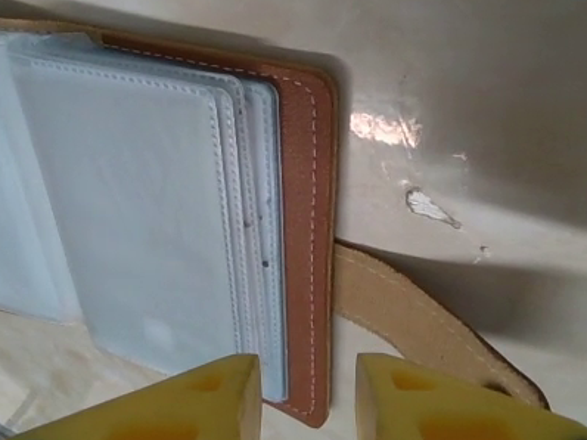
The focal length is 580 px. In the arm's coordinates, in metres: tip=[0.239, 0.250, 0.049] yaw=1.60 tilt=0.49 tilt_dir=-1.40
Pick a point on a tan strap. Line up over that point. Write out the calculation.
Tan strap: at (424, 318)
Going straight down, the gripper lands at: (396, 243)
Offset right in the picture ~ 0.009 m
Offset up in the picture ~ -0.014 m
Picture right, in the arm's axes = (cos(yaw), sin(yaw)) = (cos(1.60), sin(1.60)) = (-0.029, 1.000)
Picture up, in the arm's axes = (-sin(yaw), cos(yaw)) = (-1.000, -0.029)
Move = offset right * picture right + offset up * picture up = 0.009 * (-0.029, 1.000) + (-0.014) * (-1.000, -0.029) = (0.014, 0.009) m
New position = tip + move = (0.239, 0.250) + (0.014, 0.009) = (0.253, 0.259) m
Distance to move = sqrt(0.014**2 + 0.009**2) = 0.017 m
Lined up already (within 0.02 m)? 0.017 < 0.02, so yes
